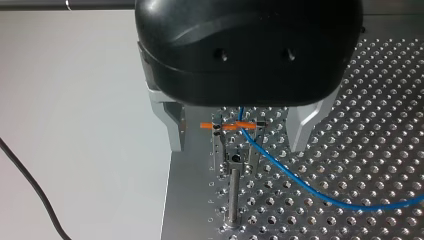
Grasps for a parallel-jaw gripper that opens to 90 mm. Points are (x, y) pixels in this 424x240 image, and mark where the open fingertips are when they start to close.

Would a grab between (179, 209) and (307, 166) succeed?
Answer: No

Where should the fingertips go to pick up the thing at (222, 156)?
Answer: [[169, 160], [288, 131]]

